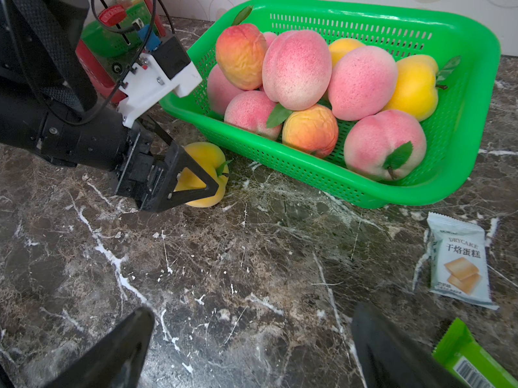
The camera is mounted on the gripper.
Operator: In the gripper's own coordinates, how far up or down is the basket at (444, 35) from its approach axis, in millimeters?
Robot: up: 130mm
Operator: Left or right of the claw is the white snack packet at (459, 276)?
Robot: right
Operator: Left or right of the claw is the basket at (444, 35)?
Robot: right
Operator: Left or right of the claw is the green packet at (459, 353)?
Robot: right
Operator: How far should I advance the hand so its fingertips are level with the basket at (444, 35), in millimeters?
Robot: around 263mm
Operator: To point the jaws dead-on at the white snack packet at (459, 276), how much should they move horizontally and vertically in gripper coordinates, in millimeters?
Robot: right: 204mm, down: 80mm
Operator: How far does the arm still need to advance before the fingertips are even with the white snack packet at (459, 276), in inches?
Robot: around 3.9in
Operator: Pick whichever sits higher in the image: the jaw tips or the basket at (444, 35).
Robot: the basket at (444, 35)
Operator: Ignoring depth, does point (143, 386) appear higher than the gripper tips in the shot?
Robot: no
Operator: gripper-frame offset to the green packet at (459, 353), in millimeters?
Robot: right: 180mm, down: 116mm, forward: 51mm
